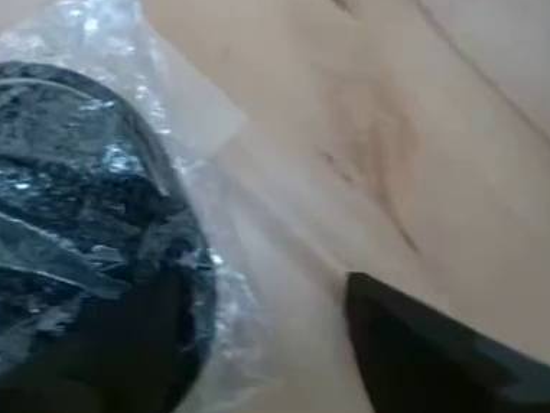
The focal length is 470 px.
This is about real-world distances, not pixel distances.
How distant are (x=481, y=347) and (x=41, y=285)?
0.092 m

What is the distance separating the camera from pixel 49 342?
0.104 metres

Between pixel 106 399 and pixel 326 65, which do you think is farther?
pixel 326 65

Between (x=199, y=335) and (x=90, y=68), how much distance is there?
0.254 ft

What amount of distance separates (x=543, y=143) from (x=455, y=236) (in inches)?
1.43

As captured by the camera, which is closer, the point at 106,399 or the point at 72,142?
the point at 106,399

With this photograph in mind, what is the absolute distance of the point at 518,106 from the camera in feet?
0.445

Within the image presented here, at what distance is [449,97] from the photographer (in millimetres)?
134

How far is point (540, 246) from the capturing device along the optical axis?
127 mm

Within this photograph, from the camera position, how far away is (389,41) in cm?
13.6

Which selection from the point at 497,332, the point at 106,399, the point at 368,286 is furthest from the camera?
the point at 497,332

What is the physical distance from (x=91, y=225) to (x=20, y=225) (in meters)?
0.017

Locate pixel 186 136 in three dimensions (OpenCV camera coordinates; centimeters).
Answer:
(-2.4, -1.9, 12.3)

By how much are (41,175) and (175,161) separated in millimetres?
34

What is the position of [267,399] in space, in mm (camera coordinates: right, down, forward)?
(-2, 45, 110)

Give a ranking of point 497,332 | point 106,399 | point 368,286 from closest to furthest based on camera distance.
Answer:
point 106,399 < point 368,286 < point 497,332

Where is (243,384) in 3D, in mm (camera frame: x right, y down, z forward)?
(-8, 42, 110)

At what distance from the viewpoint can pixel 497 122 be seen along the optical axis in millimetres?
134

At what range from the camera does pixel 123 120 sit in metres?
0.120

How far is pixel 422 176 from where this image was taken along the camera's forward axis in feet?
0.419

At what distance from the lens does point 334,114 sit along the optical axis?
0.129 meters

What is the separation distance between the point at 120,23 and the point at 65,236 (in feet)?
0.205

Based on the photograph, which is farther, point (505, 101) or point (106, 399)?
point (505, 101)
